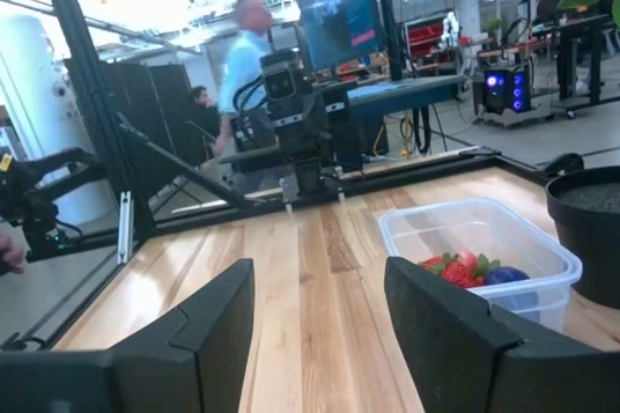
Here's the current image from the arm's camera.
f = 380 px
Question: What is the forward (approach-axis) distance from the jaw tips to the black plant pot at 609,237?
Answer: roughly 177 mm

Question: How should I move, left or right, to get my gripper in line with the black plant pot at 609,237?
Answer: right

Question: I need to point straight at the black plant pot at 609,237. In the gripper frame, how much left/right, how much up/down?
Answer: 250 mm right, 72 mm down

